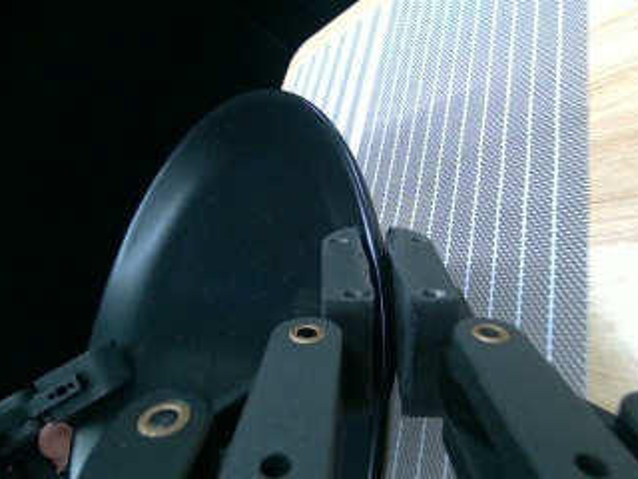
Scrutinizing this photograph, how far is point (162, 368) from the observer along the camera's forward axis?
0.707 ft

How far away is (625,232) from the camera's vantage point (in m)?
0.149

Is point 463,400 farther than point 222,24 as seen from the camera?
No

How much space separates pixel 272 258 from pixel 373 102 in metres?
0.182

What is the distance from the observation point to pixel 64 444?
0.224 meters

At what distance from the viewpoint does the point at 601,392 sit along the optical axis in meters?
0.137

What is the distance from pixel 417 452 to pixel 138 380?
13.9cm

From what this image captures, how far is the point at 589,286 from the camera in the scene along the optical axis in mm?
151

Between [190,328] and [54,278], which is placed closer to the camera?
[190,328]

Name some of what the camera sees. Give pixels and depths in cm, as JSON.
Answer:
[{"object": "striped mat", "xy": [495, 150], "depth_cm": 21.0}, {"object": "held pan", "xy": [236, 240], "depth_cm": 20.6}]

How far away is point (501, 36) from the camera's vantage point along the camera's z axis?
23.7 centimetres

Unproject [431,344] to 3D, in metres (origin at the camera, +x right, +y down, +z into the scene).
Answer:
(0.020, 0.019, 0.077)

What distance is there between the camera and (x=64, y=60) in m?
0.967

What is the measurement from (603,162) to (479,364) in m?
0.144

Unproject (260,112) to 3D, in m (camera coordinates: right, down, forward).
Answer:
(-0.025, -0.055, 0.190)

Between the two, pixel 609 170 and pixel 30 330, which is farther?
pixel 30 330

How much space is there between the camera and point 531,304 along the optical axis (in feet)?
0.544
